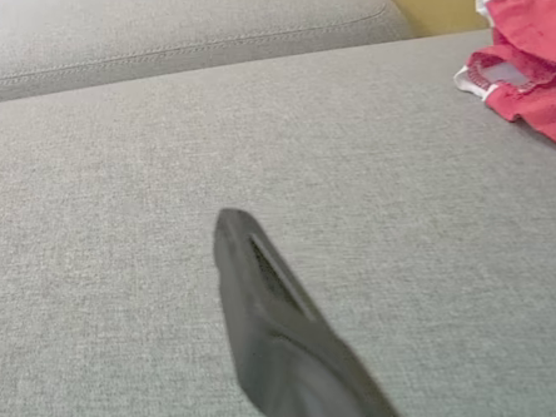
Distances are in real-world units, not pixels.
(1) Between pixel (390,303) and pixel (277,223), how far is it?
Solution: 6.0 cm.
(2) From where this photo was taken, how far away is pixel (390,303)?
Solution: 24.3 cm.
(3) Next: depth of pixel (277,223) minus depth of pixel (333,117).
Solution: -8.6 cm.
